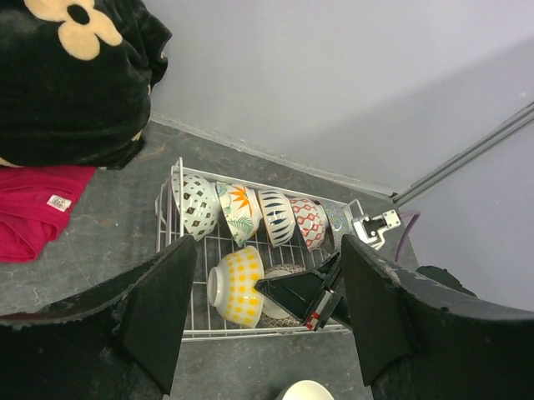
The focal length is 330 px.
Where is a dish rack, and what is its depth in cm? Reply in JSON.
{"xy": [204, 324], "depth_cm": 53.0}
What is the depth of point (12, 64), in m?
0.379
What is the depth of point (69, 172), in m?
0.528
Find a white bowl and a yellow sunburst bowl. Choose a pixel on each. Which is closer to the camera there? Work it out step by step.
White bowl: at (242, 212), depth ≈ 52.5 cm
Yellow sunburst bowl: at (232, 295), depth ≈ 43.2 cm
Depths: 43.2 < 52.5
Closer: yellow sunburst bowl
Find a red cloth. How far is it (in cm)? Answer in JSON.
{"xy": [36, 195], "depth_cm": 47.3}
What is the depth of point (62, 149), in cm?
46.6
